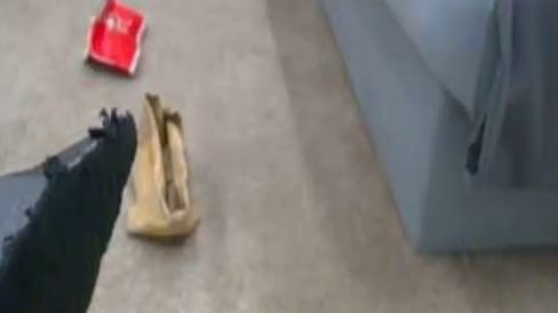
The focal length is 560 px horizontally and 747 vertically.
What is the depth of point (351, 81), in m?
0.934
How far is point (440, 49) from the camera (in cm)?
56.2
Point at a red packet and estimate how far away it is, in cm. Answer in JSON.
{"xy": [116, 33], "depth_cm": 93.3}
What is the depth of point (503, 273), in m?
0.678
